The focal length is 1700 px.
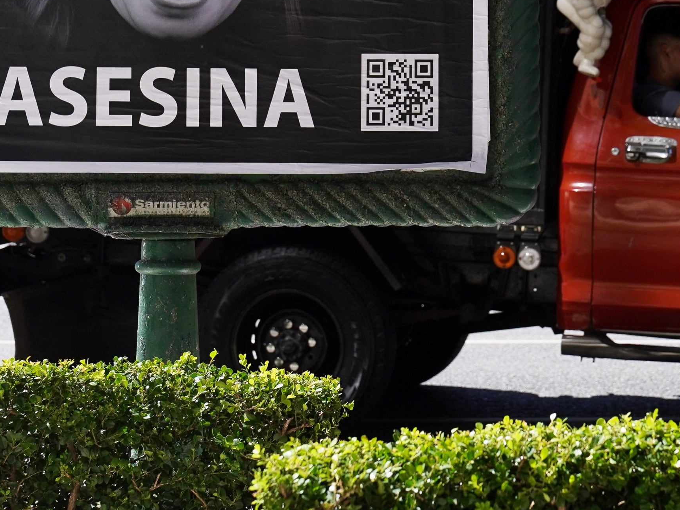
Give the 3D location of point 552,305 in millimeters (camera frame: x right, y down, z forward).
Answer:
(1093, 265, 8743)

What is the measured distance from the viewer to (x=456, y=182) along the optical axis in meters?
4.06

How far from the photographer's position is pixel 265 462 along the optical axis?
3656mm

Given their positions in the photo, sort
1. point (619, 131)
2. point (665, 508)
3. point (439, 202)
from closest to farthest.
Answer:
point (665, 508)
point (439, 202)
point (619, 131)

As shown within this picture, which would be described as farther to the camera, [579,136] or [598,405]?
[598,405]

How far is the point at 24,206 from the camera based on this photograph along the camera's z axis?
13.5ft

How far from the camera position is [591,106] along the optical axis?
8482 mm

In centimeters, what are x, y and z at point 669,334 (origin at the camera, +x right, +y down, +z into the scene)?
(167, 41, 855)

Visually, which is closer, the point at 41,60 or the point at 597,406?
the point at 41,60

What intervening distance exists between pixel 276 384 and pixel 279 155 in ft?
1.98

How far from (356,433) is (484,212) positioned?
525 cm

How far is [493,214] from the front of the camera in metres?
4.07

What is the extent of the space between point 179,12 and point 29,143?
0.47 m

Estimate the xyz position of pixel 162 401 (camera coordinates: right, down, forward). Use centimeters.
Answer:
(-42, 35, 418)

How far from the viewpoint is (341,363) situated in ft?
29.7

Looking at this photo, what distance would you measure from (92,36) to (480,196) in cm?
99

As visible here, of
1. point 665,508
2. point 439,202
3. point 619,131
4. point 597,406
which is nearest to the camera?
point 665,508

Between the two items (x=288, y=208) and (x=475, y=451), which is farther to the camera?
(x=288, y=208)

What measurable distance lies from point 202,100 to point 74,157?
326mm

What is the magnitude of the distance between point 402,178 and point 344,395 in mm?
4775

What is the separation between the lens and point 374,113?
4050 mm

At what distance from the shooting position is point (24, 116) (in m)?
4.10

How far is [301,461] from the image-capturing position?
3.49 m
